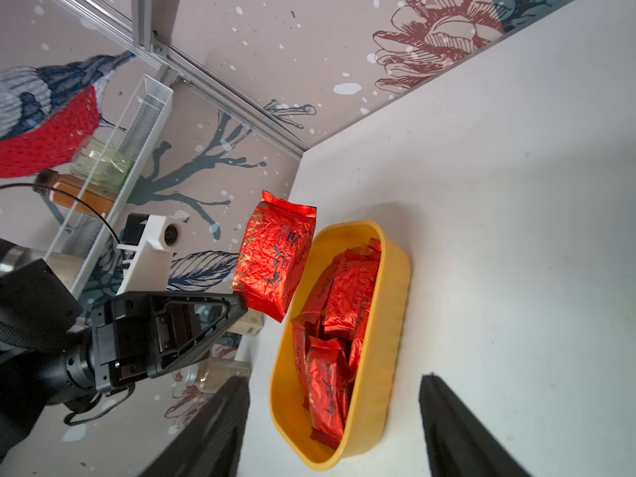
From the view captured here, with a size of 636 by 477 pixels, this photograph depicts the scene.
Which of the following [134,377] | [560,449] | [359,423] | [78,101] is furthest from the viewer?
[78,101]

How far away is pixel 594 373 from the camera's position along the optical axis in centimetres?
17.1

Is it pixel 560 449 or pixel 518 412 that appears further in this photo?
pixel 518 412

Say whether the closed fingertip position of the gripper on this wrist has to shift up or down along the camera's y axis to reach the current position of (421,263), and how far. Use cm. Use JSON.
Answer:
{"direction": "up", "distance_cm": 2.2}

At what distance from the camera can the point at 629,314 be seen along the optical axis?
6.56 inches

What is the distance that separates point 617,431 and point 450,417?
0.597ft

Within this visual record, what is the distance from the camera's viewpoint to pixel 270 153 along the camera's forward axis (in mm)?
777

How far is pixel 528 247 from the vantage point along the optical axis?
226 mm

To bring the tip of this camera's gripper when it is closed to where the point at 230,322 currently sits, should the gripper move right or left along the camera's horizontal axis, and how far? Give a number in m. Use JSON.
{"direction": "left", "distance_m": 0.083}

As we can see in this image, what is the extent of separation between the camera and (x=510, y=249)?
0.24m

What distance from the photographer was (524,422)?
0.629ft

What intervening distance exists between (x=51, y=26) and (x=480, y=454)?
844mm

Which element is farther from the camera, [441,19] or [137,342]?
[441,19]

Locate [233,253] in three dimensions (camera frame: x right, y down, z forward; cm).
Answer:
(-21.9, 3.7, 72.0)

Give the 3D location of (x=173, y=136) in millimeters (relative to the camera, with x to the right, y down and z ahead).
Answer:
(-342, -225, 651)

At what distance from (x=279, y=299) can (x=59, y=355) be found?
20.3 centimetres

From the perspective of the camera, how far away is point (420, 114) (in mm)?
408

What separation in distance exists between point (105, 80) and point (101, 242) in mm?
328

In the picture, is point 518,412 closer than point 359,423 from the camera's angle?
Yes

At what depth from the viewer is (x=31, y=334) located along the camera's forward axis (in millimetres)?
236

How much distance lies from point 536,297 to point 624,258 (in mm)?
59

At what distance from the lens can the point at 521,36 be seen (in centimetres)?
30.8

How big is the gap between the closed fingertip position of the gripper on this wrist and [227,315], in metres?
0.17

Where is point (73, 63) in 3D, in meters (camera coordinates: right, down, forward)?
(-0.487, -0.325, 0.556)

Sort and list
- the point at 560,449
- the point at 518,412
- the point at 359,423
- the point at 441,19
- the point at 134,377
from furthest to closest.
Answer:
the point at 441,19, the point at 359,423, the point at 134,377, the point at 518,412, the point at 560,449

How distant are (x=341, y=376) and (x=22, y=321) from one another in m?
0.28

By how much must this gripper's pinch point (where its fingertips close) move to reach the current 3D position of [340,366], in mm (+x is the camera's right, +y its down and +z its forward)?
(19, 77, 188)
